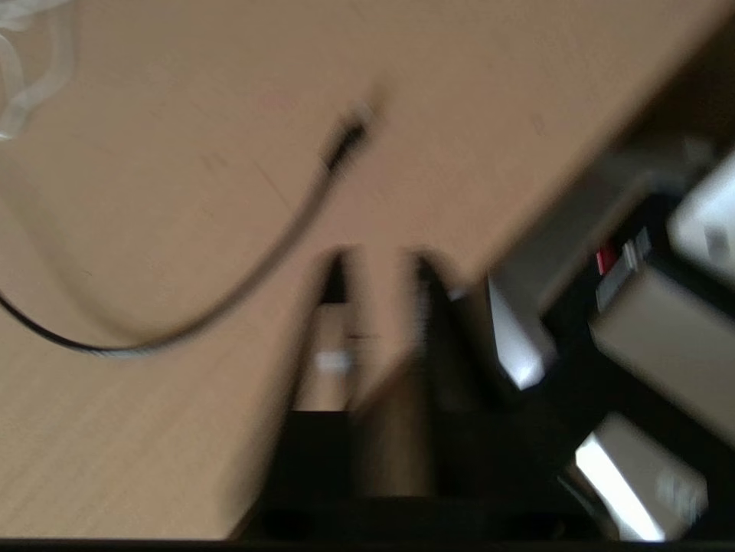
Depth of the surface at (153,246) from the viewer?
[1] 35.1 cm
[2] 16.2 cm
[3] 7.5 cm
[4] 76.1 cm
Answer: [1] 35.1 cm
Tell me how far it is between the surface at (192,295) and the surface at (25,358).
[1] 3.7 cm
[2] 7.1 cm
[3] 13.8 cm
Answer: [3] 13.8 cm
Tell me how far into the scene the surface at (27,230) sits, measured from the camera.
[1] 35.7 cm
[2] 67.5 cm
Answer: [1] 35.7 cm
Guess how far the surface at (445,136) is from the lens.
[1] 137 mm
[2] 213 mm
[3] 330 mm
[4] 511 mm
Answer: [3] 330 mm
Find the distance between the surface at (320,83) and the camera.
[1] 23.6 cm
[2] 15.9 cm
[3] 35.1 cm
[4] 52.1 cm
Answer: [3] 35.1 cm
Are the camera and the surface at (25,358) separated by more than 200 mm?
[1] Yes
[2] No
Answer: [1] Yes
